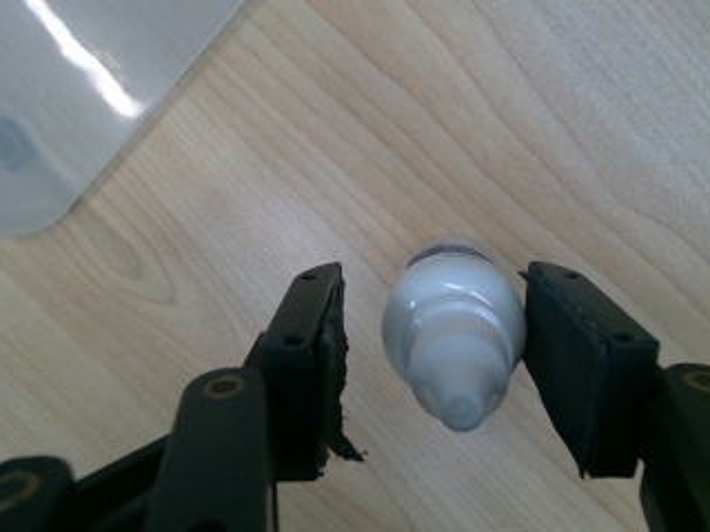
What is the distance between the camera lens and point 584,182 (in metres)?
0.134

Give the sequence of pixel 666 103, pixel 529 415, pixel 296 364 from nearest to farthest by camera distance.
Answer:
pixel 296 364, pixel 666 103, pixel 529 415

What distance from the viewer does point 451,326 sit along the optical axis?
7.6 cm

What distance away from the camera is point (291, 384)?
7.2 cm

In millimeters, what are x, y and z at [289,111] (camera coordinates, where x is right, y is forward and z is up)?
(-19, 145, 46)

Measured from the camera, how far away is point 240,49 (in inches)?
5.67

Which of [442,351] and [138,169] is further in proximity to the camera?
[138,169]

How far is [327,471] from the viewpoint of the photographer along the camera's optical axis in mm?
163

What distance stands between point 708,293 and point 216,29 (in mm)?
164

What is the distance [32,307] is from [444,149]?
146 mm

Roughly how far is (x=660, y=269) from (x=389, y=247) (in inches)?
3.17

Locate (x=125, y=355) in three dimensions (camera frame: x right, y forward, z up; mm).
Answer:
(-77, 168, -30)

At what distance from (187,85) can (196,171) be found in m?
0.026

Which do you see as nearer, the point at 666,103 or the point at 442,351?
the point at 442,351

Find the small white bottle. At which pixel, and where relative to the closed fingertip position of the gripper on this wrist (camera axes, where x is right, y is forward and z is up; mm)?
(455, 340), offset (-2, -38, -5)

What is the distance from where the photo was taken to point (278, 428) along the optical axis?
0.073 m

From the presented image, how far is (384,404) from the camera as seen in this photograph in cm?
15.6

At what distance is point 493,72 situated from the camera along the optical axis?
133 mm
